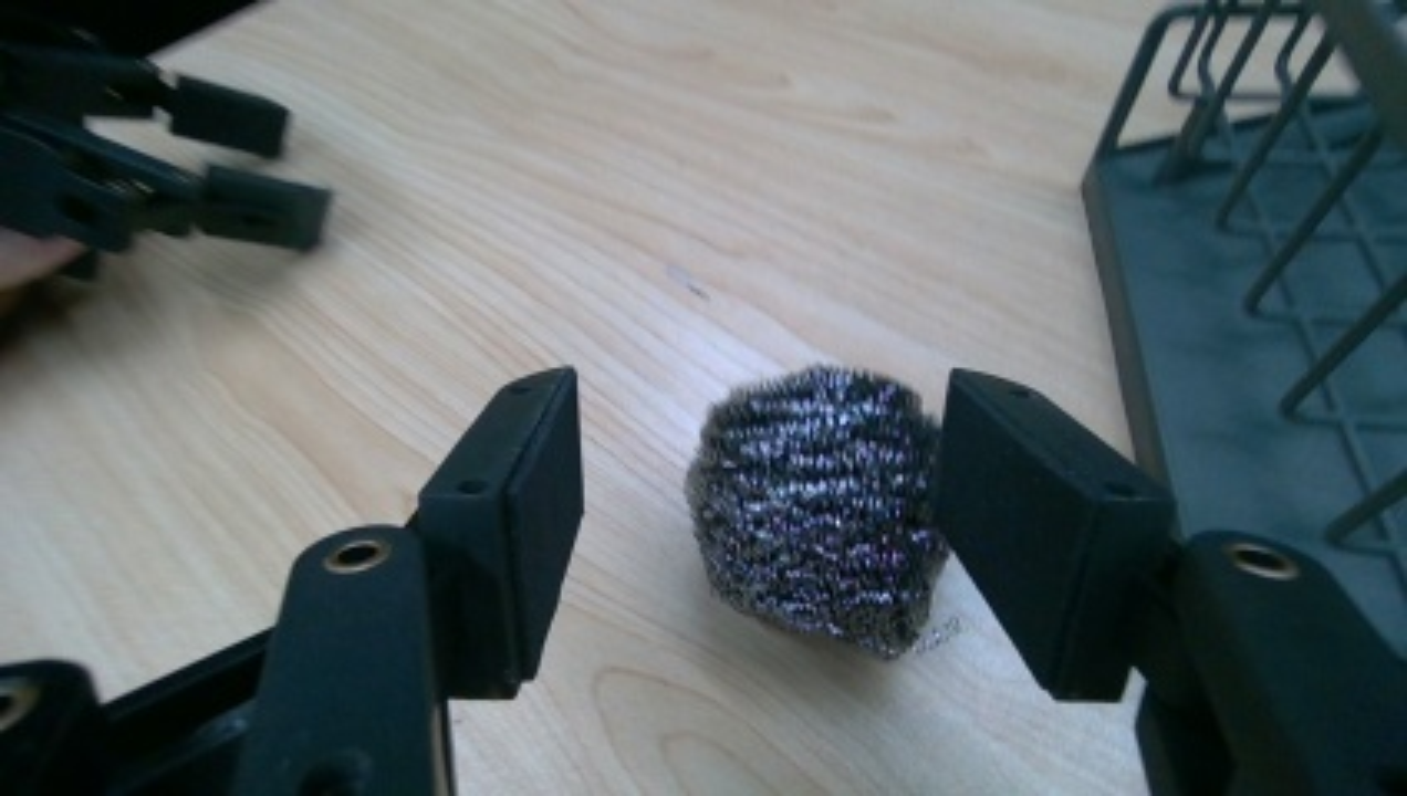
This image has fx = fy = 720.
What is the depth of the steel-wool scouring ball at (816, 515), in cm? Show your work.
True size ≈ 5.1 cm
Edge pixels: (783, 623), (860, 373)
Size in the image = √((860 − 783)² + (623 − 373)²) = 262 px
Distance from the camera = focal length × true size ÷ size in the image = 720 × 5.1 ÷ 262 = 14.0 cm
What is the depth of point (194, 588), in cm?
19.1
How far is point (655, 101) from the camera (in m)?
0.30
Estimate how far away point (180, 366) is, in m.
0.24
